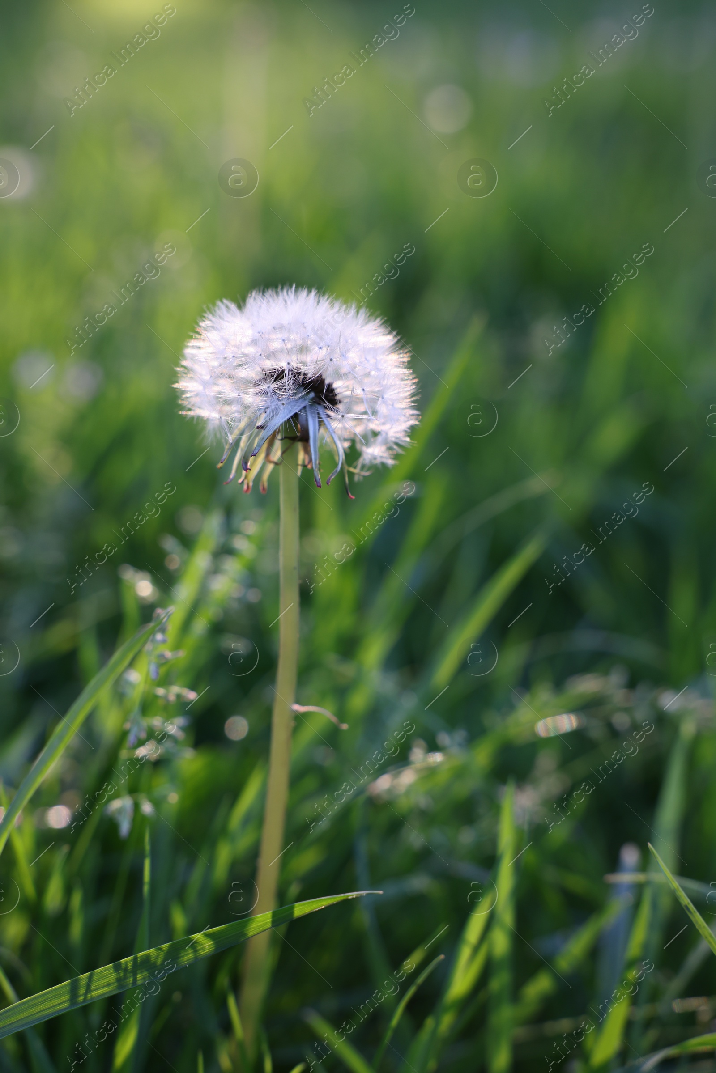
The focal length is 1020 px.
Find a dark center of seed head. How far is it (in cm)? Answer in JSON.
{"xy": [307, 385], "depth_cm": 17.4}
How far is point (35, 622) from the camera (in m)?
0.32
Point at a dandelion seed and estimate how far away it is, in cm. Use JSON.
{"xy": [299, 382], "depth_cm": 17.4}
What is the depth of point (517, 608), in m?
0.37
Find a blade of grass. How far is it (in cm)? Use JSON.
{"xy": [431, 415], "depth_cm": 25.8}
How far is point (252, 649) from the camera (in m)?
0.32
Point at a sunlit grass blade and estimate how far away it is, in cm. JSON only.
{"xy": [484, 609], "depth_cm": 27.7}
